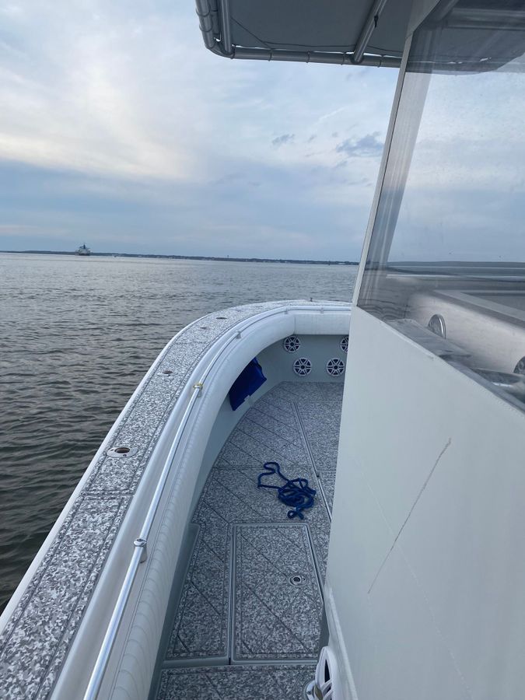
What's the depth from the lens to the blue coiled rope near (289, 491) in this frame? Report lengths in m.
3.443 m.
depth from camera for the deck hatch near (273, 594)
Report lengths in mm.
2607 mm.
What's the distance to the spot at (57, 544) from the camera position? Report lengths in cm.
184.2 cm.
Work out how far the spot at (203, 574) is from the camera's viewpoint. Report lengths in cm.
272.4 cm.
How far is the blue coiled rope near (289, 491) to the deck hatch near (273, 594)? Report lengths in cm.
89.7 cm.
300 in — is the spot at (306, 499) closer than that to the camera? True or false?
True.
